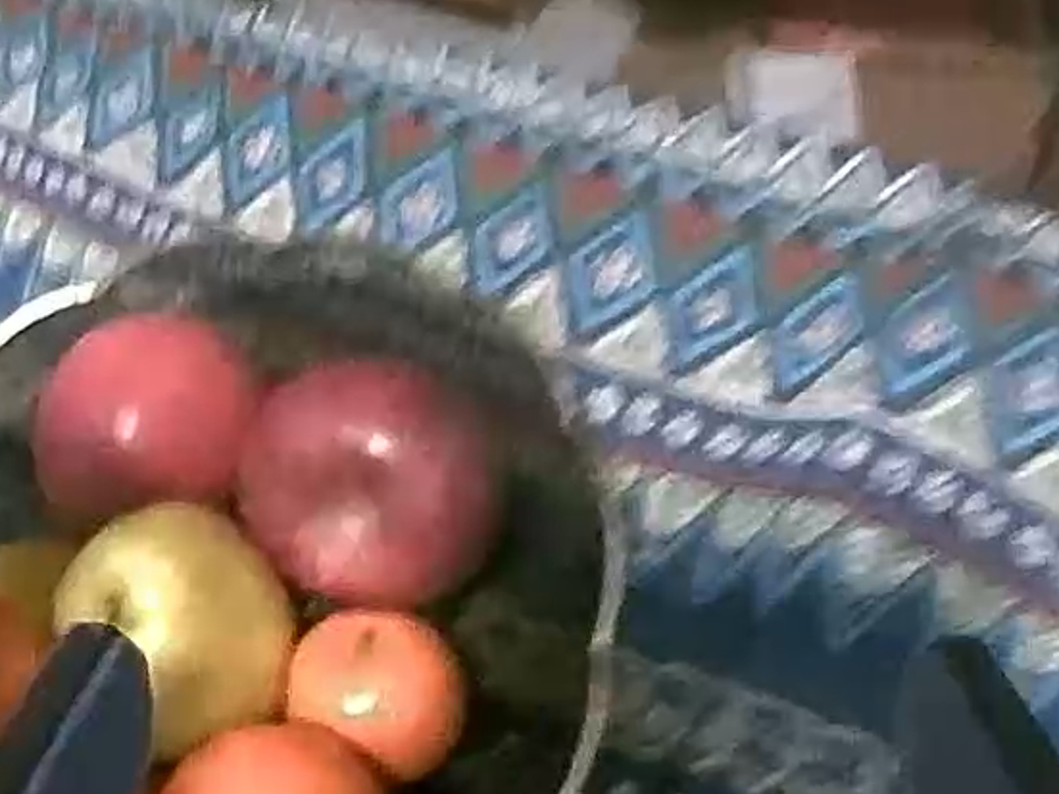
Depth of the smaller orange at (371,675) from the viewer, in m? The camera is separated from the smaller orange at (371,675) by 0.287 m.
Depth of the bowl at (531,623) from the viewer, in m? The camera is separated from the bowl at (531,623) by 0.299 m.
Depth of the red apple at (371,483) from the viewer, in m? The camera is separated from the red apple at (371,483) by 0.297 m.
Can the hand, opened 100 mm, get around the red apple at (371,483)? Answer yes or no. Yes.
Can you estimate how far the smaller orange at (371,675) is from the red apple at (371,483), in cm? From the red apple at (371,483) to the smaller orange at (371,675) it is 4.9 cm.
